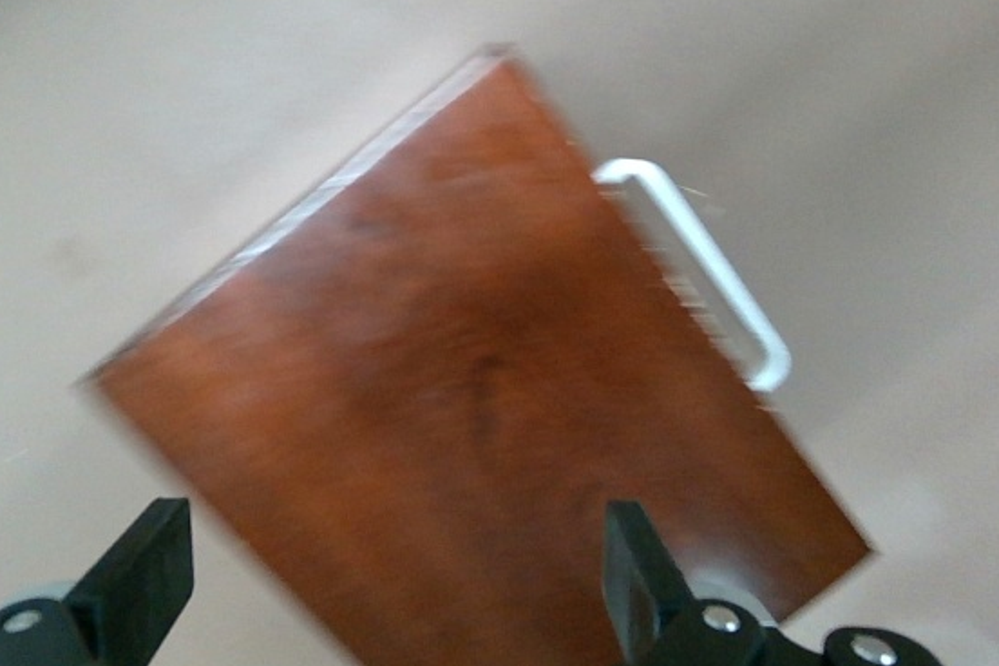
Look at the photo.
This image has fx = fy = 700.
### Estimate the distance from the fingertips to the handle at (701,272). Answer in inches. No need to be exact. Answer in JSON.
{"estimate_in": 12}

